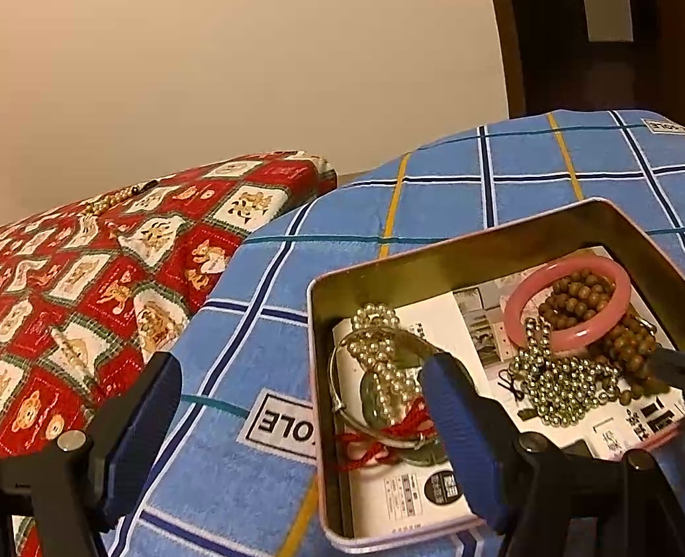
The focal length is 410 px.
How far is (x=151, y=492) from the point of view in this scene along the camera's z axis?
0.558 ft

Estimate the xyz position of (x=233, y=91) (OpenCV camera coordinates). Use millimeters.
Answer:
(-373, -652, 1280)

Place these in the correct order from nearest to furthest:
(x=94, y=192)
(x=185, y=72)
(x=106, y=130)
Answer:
(x=185, y=72), (x=106, y=130), (x=94, y=192)

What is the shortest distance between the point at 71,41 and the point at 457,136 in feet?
5.264

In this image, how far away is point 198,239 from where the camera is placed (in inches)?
15.51

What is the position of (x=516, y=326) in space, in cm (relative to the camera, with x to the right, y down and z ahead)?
(9.6, 2.7, 21.0)

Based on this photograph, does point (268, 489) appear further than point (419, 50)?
No

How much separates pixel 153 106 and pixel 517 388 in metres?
1.566

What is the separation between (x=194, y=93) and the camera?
1.293 m

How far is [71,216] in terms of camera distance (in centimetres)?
60.1

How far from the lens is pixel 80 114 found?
4.501 feet

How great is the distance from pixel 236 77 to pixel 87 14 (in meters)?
0.686

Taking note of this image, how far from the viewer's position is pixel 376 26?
1084 millimetres

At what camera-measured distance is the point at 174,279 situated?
34.4 cm

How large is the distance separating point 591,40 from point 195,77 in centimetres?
277.5

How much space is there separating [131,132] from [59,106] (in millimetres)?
410

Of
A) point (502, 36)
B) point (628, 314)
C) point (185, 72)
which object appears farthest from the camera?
point (185, 72)

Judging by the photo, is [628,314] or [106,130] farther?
[106,130]

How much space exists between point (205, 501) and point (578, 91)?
3030 millimetres

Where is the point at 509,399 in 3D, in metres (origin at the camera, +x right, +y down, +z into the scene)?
(0.087, 0.063, 0.193)

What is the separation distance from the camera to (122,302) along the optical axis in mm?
335

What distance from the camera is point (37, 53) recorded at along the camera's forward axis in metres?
1.171

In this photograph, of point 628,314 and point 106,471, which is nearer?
point 106,471
